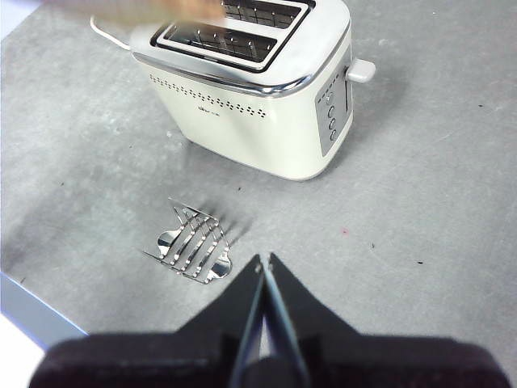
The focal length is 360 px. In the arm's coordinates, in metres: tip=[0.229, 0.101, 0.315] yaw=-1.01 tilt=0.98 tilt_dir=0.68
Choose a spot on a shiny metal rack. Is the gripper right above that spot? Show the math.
Shiny metal rack: pixel (191, 242)
Where the gripper would land: (311, 387)
Gap right in the image ≈ -0.147 m
Gap up in the image ≈ 0.170 m
Image right, in the arm's axes = (cos(yaw), sin(yaw)) = (cos(-1.01), sin(-1.01)) = (0.532, -0.847)
Image up, in the arm's axes = (-sin(yaw), cos(yaw)) = (0.847, 0.532)
Move = gap right · image right + gap up · image up = -0.147 · (0.532, -0.847) + 0.170 · (0.847, 0.532) = (0.066, 0.215) m
Goal = tip + move = (0.229, 0.101) + (0.066, 0.215) = (0.295, 0.316) m
Distance to move = √(0.066² + 0.215²) = 0.225 m
Lined up (within 0.02 m)? 0.225 ≥ 0.02, so no
